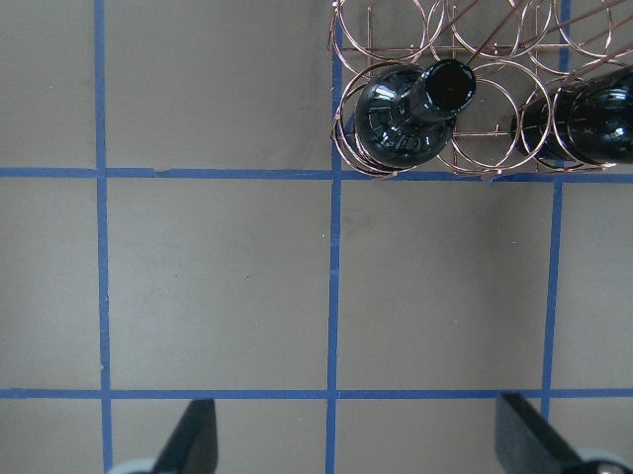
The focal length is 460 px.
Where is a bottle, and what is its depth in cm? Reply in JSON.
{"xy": [390, 133], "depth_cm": 30.7}
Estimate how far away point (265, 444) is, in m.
0.503
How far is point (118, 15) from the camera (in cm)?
46.1
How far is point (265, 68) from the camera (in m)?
0.469
